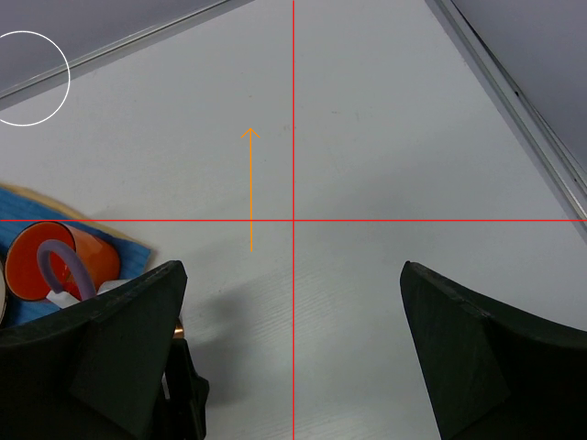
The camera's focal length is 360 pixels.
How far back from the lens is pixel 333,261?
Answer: Looking through the camera, pixel 333,261 is about 40.8 cm away.
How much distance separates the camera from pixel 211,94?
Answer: The distance from the camera to pixel 211,94 comes out to 51.1 cm.
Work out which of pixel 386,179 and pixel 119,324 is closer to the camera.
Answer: Looking at pixel 386,179 and pixel 119,324, the camera sits closer to pixel 119,324.
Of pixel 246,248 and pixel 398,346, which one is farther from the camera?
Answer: Of pixel 398,346 and pixel 246,248, the one with the larger depth is pixel 246,248.
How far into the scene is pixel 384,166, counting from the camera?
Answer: The z-distance from the camera to pixel 384,166 is 43.2 cm.
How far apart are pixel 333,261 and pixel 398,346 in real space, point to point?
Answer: The straight-line distance between pixel 333,261 and pixel 398,346 is 11.1 cm.
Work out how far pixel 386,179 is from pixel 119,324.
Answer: Pixel 386,179 and pixel 119,324 are 37.5 cm apart.
